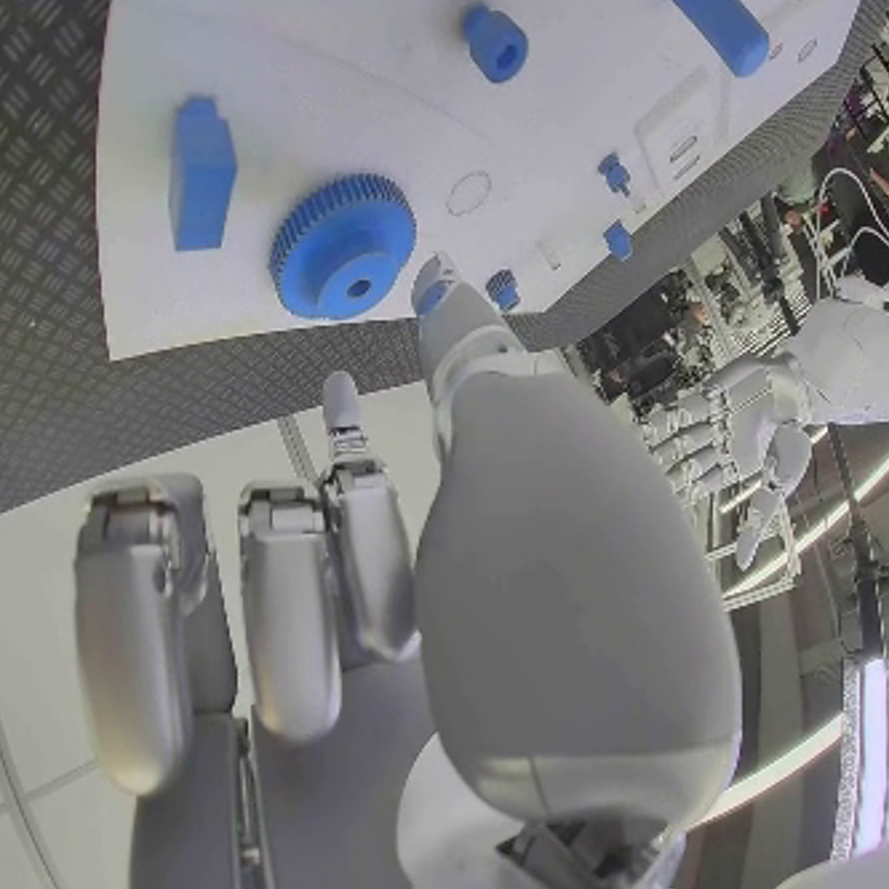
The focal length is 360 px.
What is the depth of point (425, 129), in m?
0.11
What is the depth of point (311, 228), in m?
0.11
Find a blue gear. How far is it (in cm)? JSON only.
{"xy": [348, 241], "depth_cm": 12.1}
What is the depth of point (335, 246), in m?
0.12
